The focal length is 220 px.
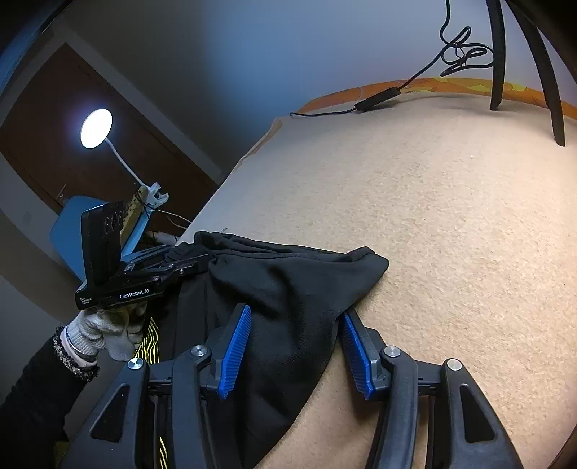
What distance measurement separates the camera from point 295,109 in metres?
0.52

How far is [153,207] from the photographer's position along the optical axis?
0.61 meters

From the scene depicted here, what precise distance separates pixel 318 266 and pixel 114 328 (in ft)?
0.71

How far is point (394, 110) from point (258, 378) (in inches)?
12.18

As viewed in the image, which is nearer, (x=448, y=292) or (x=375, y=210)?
(x=448, y=292)

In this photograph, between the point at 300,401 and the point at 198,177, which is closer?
the point at 300,401

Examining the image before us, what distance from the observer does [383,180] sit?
0.17 metres

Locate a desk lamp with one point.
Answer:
(96, 128)

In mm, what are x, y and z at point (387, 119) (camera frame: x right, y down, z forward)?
(118, -158, 213)

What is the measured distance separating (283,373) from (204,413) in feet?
0.23

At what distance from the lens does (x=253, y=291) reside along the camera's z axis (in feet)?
0.46

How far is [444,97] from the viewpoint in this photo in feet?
0.57

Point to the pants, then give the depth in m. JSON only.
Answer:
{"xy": [289, 281], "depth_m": 0.130}

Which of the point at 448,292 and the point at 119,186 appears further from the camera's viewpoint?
the point at 119,186

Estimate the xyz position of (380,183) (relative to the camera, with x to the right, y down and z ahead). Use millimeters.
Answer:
(77, -56, 169)

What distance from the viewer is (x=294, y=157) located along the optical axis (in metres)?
0.28

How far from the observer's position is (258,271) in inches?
6.01

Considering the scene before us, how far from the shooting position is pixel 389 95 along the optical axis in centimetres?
21.0

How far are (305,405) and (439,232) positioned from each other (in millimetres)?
133
